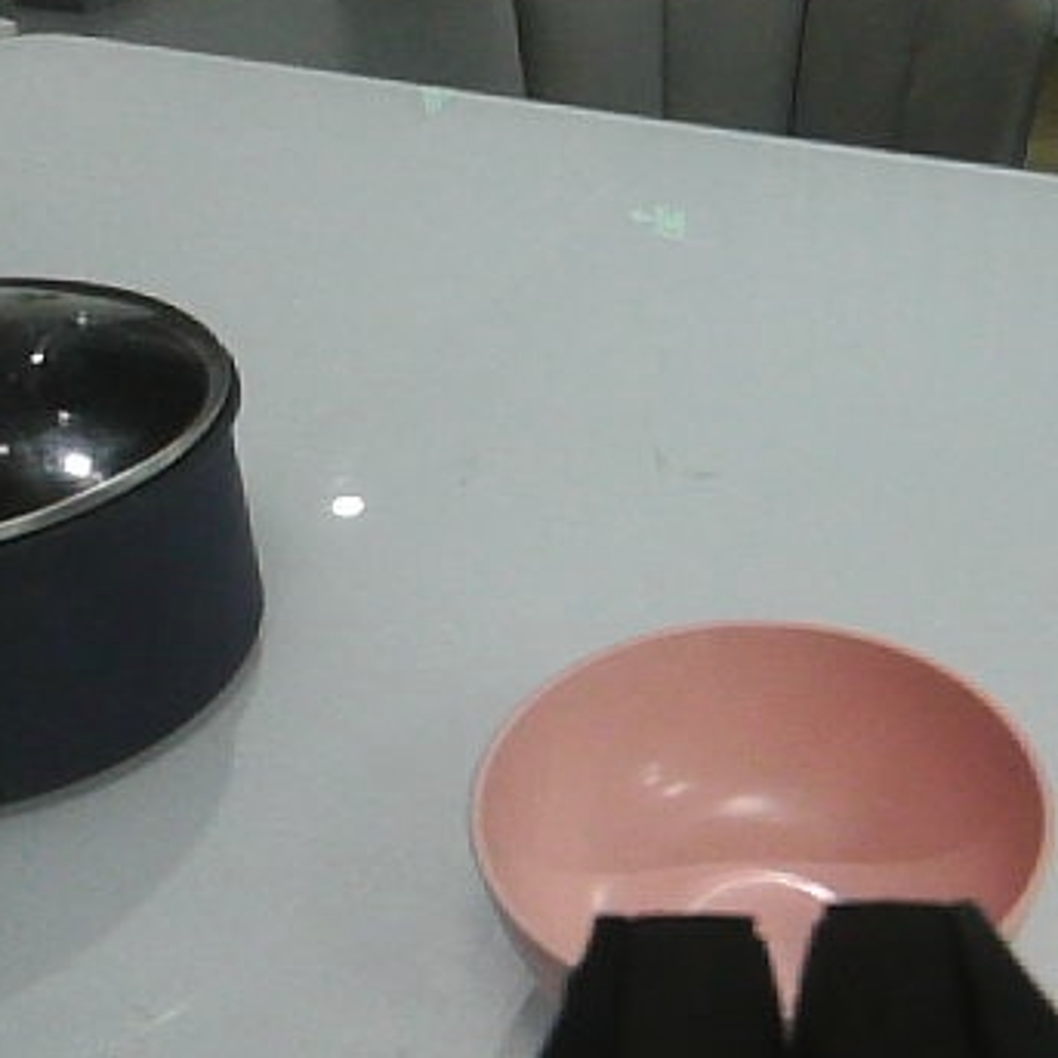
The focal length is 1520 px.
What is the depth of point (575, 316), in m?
0.700
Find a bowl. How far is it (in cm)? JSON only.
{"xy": [763, 785], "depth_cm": 41.0}
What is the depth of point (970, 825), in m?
0.386
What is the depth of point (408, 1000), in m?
0.377
